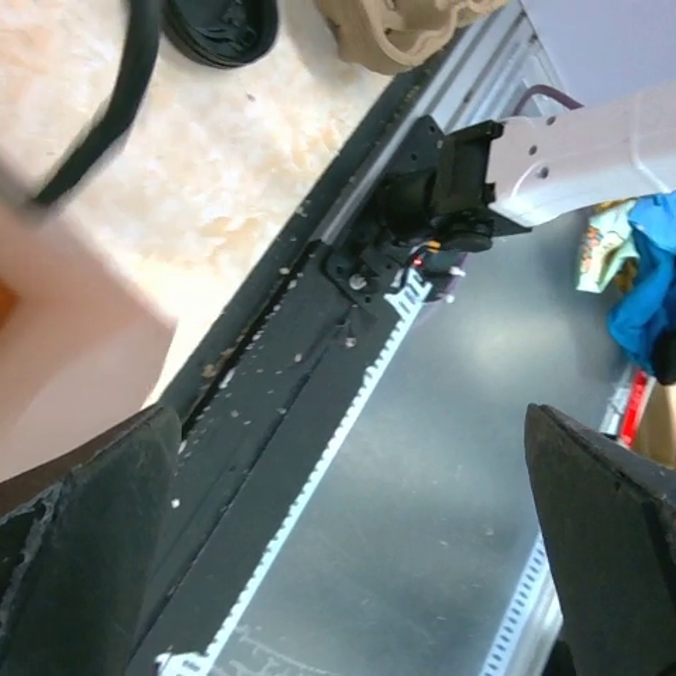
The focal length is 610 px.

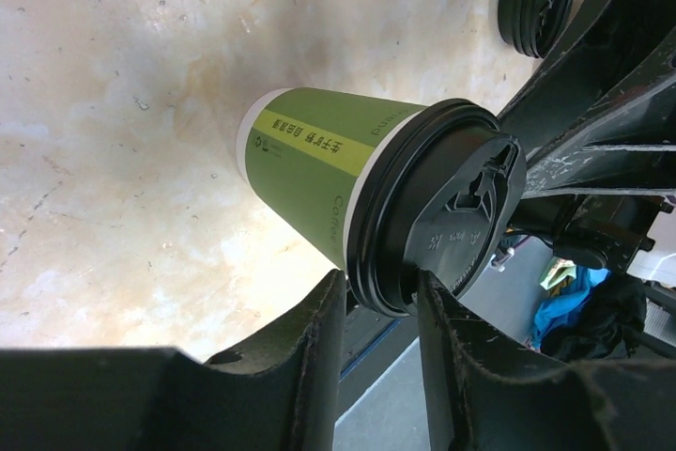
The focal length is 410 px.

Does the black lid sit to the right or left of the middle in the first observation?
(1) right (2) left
(2) left
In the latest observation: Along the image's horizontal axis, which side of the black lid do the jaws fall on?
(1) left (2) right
(1) left
